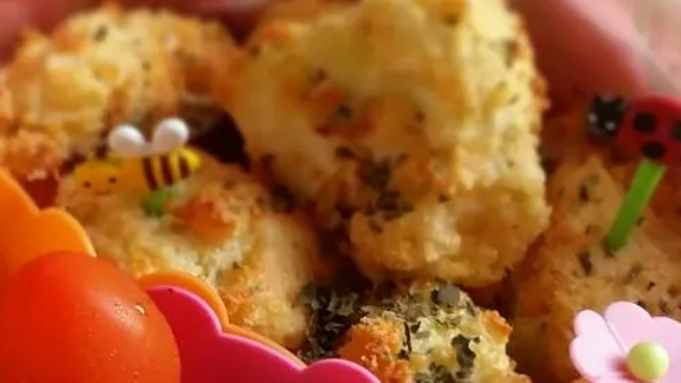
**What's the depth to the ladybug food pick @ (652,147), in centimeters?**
29.2 cm.

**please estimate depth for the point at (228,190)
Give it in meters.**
0.296 m.

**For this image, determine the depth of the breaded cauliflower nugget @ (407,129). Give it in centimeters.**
28.7 cm.

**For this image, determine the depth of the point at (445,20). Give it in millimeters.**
284 mm.

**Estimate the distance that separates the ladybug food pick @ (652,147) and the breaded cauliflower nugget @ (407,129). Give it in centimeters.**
3.1 cm.

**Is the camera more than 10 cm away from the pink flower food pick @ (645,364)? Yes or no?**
Yes.

